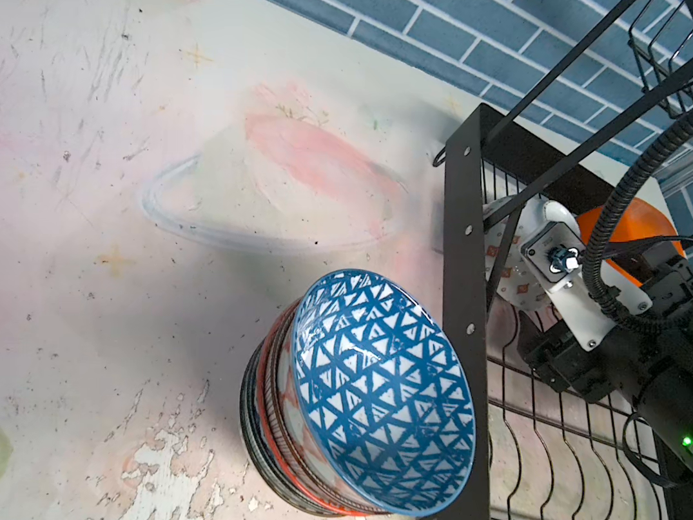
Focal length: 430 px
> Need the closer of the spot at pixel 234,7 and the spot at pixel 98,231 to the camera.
the spot at pixel 98,231
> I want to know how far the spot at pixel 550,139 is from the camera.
0.705 meters
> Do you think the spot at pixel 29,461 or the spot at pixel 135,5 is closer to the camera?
the spot at pixel 29,461
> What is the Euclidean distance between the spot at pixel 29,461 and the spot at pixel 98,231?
0.149 meters
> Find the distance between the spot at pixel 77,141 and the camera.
0.329 meters
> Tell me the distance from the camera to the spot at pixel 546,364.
0.380 meters
